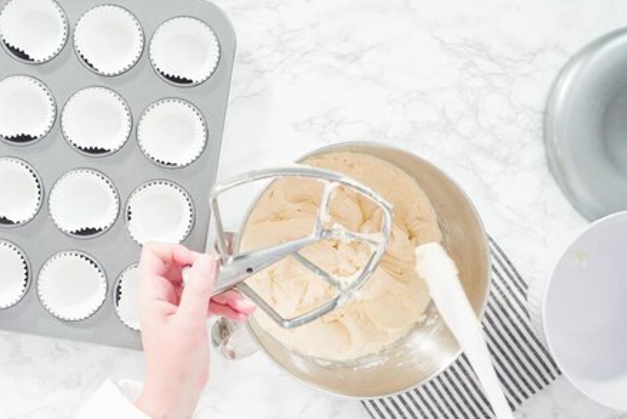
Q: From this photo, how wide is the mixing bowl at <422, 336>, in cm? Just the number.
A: 22.3
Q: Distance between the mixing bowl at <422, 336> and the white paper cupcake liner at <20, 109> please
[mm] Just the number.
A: 450
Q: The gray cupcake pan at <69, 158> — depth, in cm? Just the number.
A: 123.2
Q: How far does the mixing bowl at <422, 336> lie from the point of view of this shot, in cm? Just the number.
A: 119.2
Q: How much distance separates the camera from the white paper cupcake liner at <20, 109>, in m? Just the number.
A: 1.244
